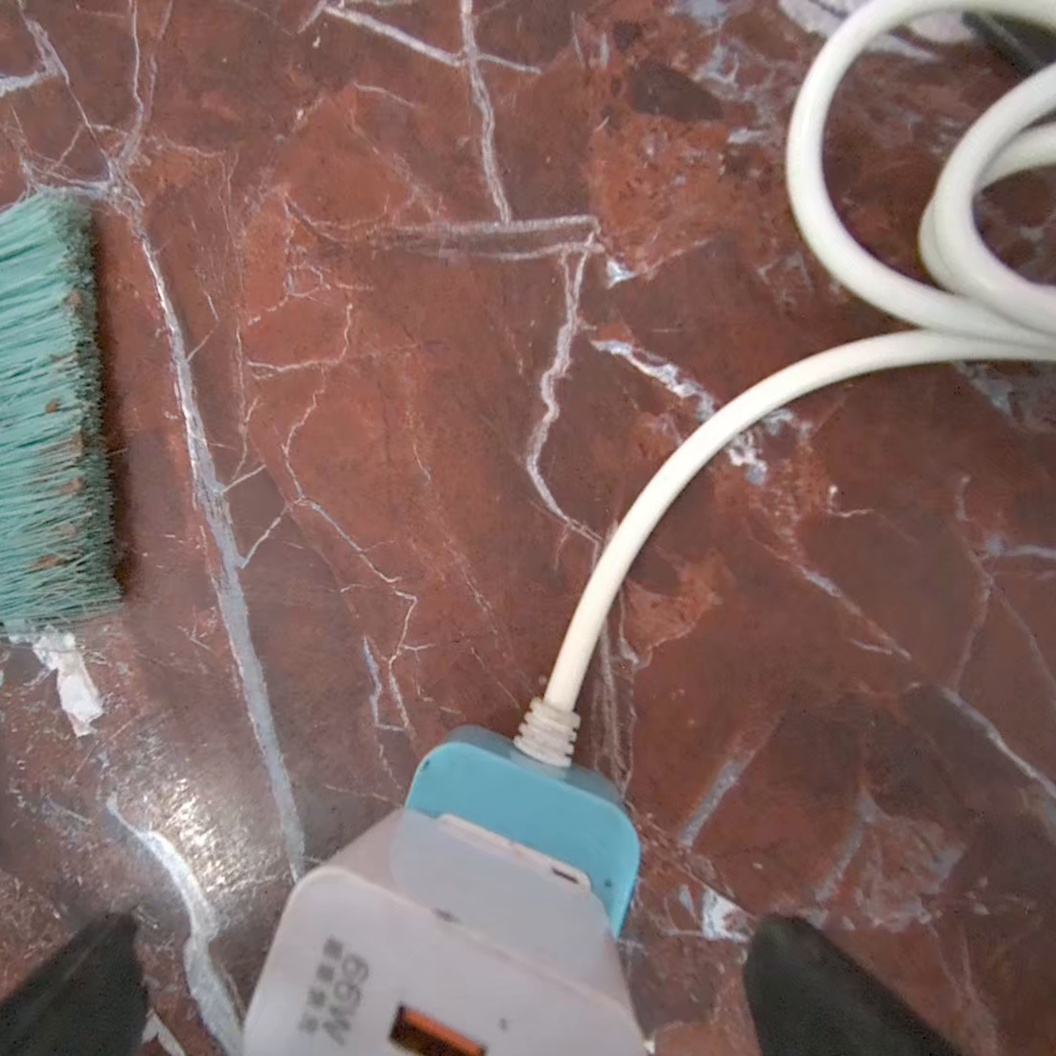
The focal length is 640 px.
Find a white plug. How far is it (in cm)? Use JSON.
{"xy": [443, 1017], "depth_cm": 8.4}
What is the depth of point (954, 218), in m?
0.135
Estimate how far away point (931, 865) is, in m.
0.147
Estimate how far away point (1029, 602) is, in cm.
15.1
